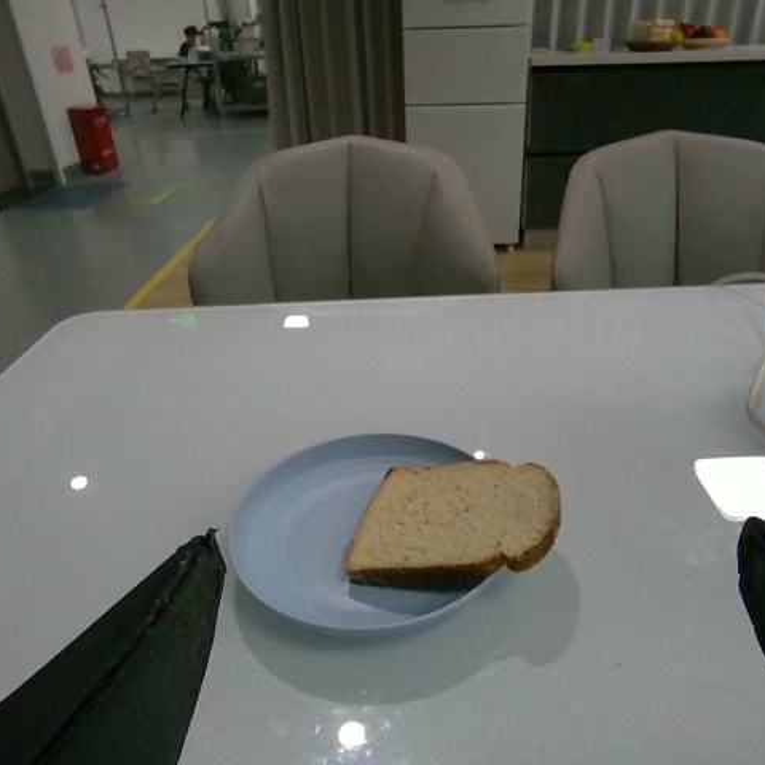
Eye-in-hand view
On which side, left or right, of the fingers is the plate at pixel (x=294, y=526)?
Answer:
Left
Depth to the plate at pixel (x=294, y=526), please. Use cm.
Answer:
~47.0 cm
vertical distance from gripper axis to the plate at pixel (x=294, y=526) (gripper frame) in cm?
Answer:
25.2 cm down
